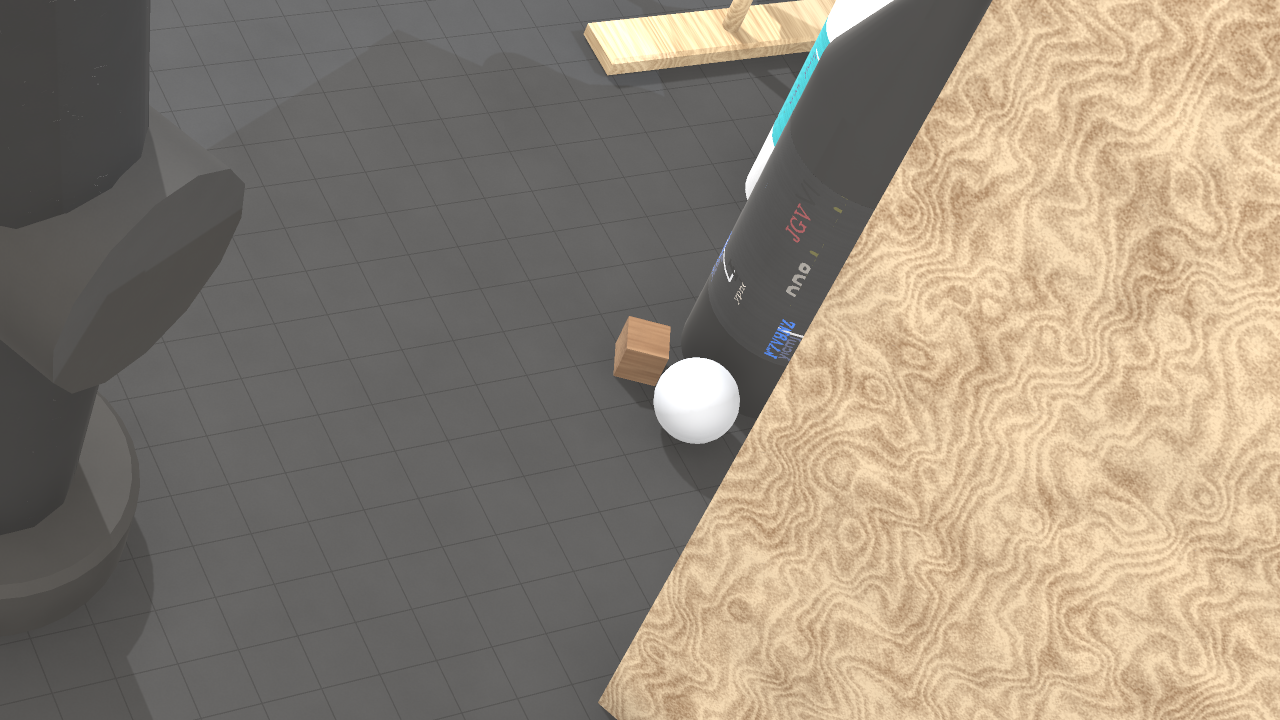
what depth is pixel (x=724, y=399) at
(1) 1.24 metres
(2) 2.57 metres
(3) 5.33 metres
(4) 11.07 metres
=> (1)
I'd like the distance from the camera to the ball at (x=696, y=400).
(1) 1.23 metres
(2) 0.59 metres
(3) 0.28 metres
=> (1)
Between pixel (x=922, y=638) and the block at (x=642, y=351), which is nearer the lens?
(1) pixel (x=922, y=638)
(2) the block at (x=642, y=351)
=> (1)
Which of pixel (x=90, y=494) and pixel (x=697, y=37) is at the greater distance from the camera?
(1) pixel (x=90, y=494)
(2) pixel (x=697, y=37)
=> (2)
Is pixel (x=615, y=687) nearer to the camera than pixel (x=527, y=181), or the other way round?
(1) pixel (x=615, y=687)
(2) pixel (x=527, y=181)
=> (1)
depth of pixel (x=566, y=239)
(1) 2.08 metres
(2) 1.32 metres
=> (2)
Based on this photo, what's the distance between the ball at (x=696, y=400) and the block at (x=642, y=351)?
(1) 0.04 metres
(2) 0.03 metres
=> (1)
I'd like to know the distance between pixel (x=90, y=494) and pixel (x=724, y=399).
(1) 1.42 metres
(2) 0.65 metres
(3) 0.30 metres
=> (3)
